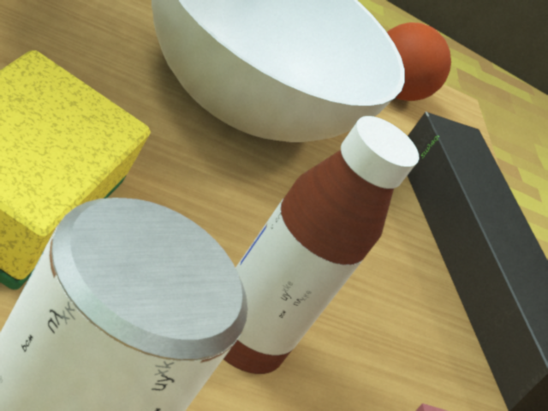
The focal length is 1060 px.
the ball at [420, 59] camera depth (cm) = 74.5
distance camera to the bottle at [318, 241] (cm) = 44.9
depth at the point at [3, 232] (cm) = 44.6
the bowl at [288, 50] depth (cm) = 71.4
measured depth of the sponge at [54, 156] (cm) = 48.0
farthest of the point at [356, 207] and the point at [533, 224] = point at [533, 224]
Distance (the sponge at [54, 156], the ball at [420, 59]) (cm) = 34.3
